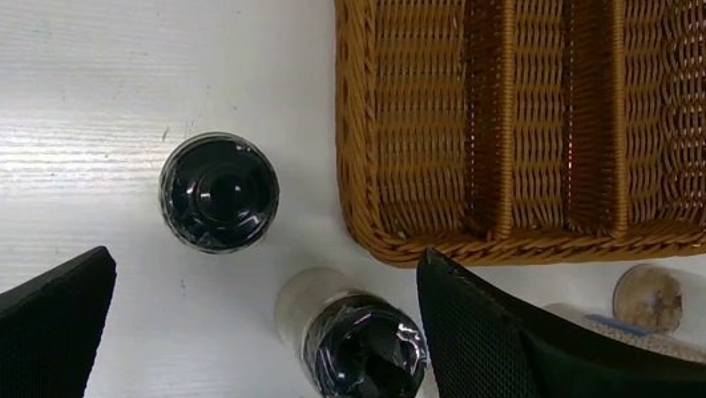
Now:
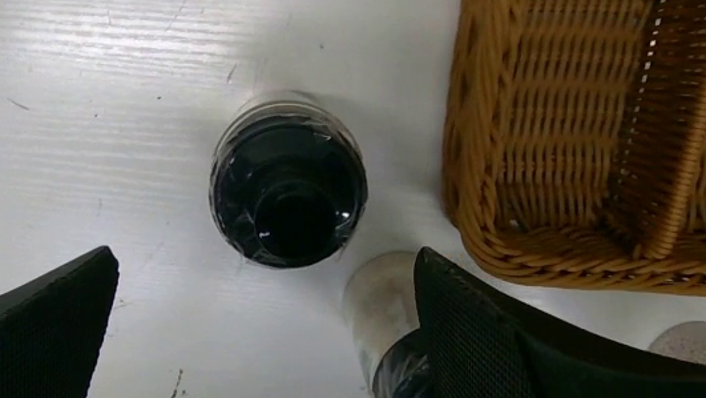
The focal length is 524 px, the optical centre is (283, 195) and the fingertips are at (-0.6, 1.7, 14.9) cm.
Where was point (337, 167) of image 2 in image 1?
[255, 165]
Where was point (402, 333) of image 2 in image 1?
[321, 309]
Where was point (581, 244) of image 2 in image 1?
[451, 238]
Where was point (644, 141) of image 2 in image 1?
[480, 159]
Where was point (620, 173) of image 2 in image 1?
[471, 187]
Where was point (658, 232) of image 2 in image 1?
[499, 217]
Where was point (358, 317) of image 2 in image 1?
[287, 324]
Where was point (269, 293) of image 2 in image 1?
[210, 318]
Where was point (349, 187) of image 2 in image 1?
[264, 181]
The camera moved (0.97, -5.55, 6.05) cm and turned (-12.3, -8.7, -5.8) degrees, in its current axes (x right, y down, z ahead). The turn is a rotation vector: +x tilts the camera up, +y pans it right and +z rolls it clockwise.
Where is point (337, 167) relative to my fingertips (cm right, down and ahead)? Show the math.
Match in image 1: (255, 165)
Lens distortion: small
Without the rotation = (255, 165) rotated by (12.3, 8.7, 5.8) degrees = (345, 50)
Parallax in y = 50 - 167 = -117 px
Pixels from centre = 50 - 195 = -145 px
Depth = (focal length * move down - pixels from centre * move ahead) / parallax = (524 * (-5.55) - (-145) * 6.05) / (-117) = (-2908.2 - (-877.25)) / (-117) = -2030.95 / (-117) = 17.4 cm
Right of the camera = (x - centre x) * depth / focal length = (337 - 283) * 17.4 / 524 = 1.8 cm
Down from the camera = (y - centre y) * depth / focal length = (167 - 195) * 17.4 / 524 = -0.9 cm
From the fingertips = (right, down, depth) - fingertips = (1.8, -0.9, 17.4) - (-0.6, 1.7, 14.9) = (2.4, -2.6, 2.5) cm
Between the fingers? no
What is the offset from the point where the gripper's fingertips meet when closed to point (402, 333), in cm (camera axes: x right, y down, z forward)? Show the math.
Match in image 1: (321, 309)
Lens distortion: small
Without the rotation = (321, 309) rotated by (12.3, 8.7, 5.8) degrees = (395, 203)
Parallax in y = 203 - 333 = -130 px
Pixels from centre = 203 - 195 = 8 px
Depth = (focal length * move down - pixels from centre * move ahead) / parallax = (524 * (-5.55) - 8 * 6.05) / (-130) = (-2908.2 - 48.4) / (-130) = -2956.6 / (-130) = 22.7 cm
Right of the camera = (x - centre x) * depth / focal length = (402 - 283) * 22.7 / 524 = 5.2 cm
Down from the camera = (y - centre y) * depth / focal length = (333 - 195) * 22.7 / 524 = 6.0 cm
From the fingertips = (right, down, depth) - fingertips = (5.2, 6.0, 22.7) - (-0.6, 1.7, 14.9) = (5.8, 4.3, 7.8) cm
Between the fingers? no
